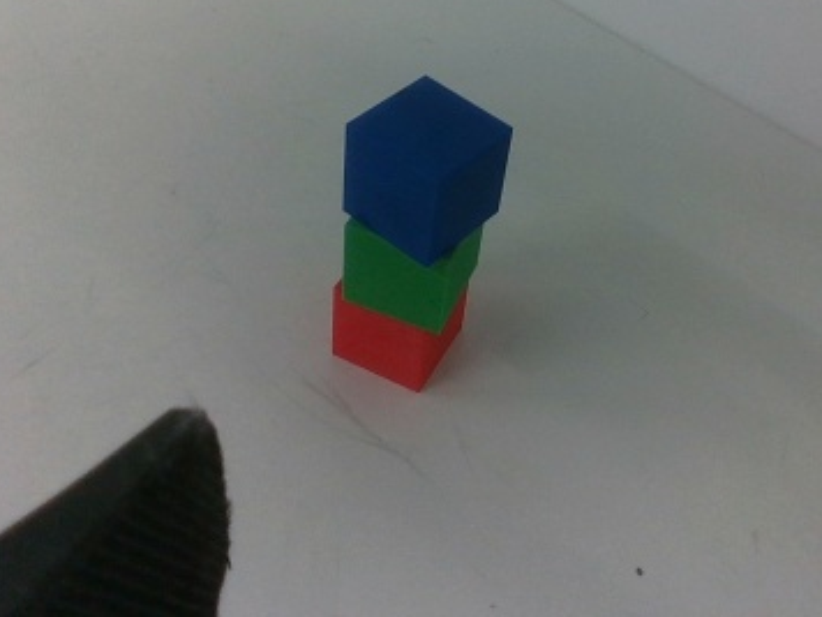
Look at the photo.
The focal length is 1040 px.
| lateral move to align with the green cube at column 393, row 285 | left 5.0 centimeters |
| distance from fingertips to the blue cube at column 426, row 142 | 31.7 centimeters |
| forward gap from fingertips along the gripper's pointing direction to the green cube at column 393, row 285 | 33.5 centimeters |
